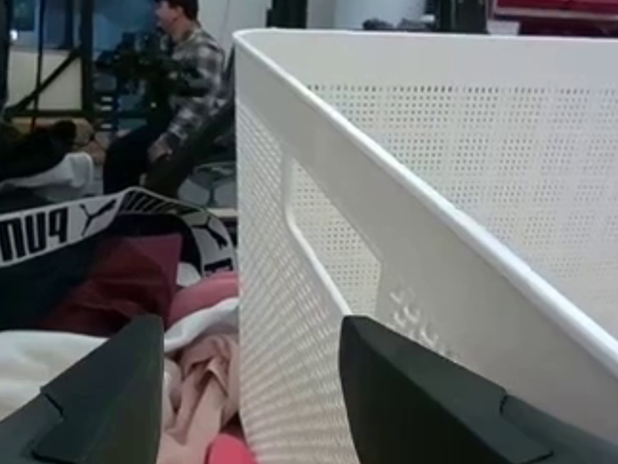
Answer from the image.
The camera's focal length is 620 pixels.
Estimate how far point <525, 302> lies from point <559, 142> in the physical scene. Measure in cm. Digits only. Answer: 29.2
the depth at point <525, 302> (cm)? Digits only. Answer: 9.2
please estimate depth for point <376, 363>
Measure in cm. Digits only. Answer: 9.1
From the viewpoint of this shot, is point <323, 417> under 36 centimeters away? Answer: Yes
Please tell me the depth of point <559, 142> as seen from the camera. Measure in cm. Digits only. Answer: 35.8
